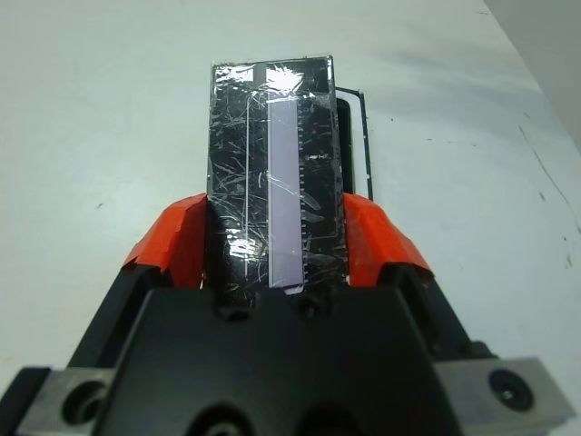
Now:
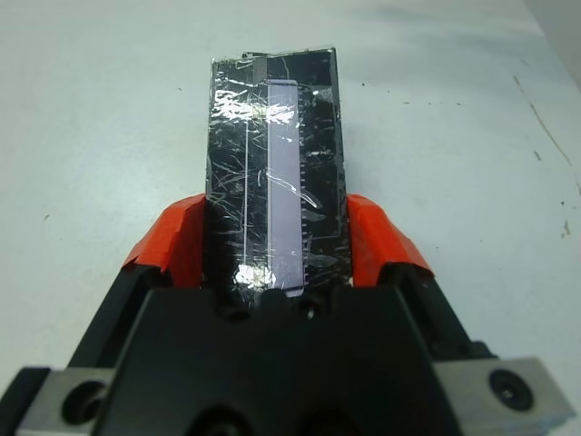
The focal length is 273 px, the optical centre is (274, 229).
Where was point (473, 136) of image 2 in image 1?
[483, 173]
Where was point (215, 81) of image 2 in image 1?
moved
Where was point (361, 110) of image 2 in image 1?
[384, 141]
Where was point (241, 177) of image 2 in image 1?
moved
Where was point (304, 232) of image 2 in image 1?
moved
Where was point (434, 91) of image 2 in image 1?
[447, 132]
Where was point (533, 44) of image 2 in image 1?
[534, 100]
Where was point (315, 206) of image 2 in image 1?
moved
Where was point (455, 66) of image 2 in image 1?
[465, 113]
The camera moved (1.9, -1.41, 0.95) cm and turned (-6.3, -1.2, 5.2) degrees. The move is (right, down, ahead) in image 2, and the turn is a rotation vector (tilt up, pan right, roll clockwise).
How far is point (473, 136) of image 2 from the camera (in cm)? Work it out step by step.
In image 1: (483, 173)
Lens distortion: small
With the camera's turn undone = (483, 173) rotated by (6.3, 1.2, -5.2) degrees = (492, 119)
Shift in x = 492 − 473 = 19 px
Pixels from centre = 492 − 274 = 218 px
Depth = (focal length × move right − pixels from centre × move ahead) / shift = (273 × 1.9 − 218 × 0.95) / 19 = (518.7 − 207.1) / 19 = 311.6 / 19 = 16.4 cm
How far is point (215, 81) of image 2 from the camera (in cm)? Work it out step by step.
In image 1: it moved, so can't triangulate
Estimated depth ≈ 12.7 cm
